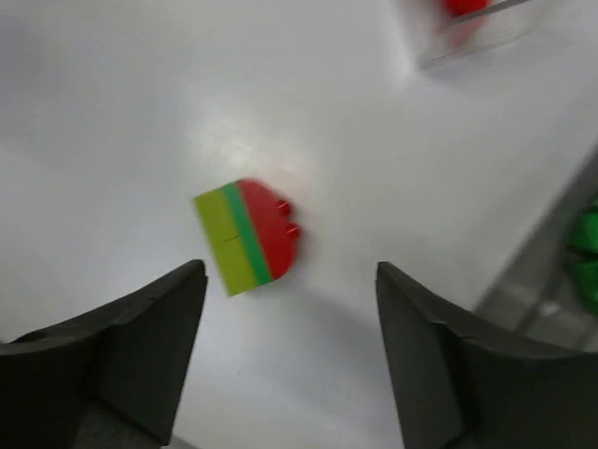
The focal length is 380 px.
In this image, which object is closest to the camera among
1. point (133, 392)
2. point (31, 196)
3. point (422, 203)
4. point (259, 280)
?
point (133, 392)

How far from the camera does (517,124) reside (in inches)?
9.16

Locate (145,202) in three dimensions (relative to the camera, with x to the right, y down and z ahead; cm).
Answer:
(-10.3, -1.5, 25.7)

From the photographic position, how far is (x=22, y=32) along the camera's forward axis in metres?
0.261

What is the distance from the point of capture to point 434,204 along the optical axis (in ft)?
0.785

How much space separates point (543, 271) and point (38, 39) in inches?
14.40

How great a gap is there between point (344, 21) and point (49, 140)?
0.702ft

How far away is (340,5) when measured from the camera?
0.240 meters

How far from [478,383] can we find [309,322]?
193mm

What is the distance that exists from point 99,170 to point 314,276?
16.2cm

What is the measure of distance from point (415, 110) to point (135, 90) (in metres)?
0.184

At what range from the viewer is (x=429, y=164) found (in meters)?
0.239

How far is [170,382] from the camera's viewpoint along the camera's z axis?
0.379ft

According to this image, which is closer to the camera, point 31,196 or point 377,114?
point 377,114

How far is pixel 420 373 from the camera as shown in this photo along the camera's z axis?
0.093m

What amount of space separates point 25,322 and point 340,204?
0.234 metres

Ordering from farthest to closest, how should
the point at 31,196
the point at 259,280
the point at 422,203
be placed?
the point at 31,196
the point at 422,203
the point at 259,280

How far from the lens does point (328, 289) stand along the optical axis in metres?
0.248

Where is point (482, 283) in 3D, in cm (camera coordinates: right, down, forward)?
(11.5, 3.7, 23.8)

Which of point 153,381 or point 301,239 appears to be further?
point 301,239

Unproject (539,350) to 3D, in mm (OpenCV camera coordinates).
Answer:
(41, 22, 64)

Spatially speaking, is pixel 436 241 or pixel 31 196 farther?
pixel 31 196

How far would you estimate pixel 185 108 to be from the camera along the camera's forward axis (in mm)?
252
